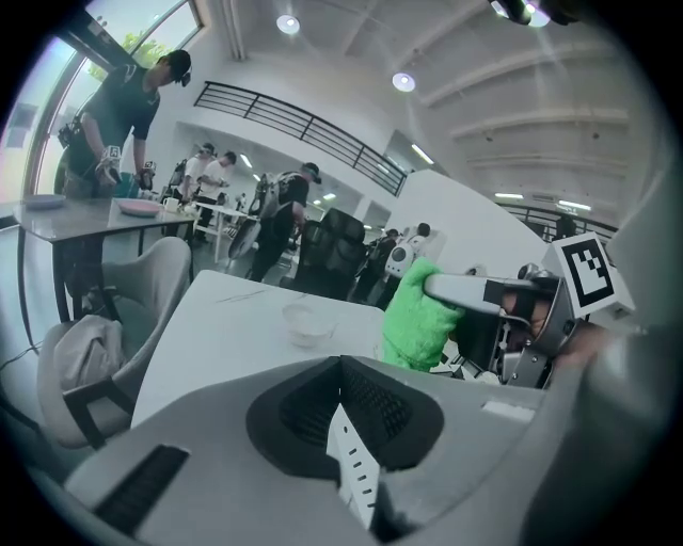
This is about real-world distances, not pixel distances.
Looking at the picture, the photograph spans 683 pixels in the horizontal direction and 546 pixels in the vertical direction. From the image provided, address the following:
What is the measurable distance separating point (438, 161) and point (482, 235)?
13.057 ft

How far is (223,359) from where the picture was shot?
7.29 inches

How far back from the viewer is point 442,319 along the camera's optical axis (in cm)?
14.4

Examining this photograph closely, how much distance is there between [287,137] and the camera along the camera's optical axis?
299.9 cm

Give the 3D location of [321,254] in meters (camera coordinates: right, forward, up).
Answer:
(-0.124, 1.086, 0.142)

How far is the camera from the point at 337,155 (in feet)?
11.674

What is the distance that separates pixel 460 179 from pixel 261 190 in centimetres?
684.7

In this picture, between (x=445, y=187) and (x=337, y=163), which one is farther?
(x=337, y=163)

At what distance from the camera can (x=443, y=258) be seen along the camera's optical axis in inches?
103.75

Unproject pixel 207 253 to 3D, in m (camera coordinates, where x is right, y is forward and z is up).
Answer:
(-2.197, 2.231, 0.364)

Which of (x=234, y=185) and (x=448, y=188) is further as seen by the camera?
(x=234, y=185)

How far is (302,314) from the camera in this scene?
333 millimetres

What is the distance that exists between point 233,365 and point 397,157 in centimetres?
598.8

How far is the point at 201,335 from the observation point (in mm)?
197

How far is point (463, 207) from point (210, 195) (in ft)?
14.523

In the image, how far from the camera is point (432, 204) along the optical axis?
10.138ft

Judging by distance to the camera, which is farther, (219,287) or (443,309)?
(219,287)
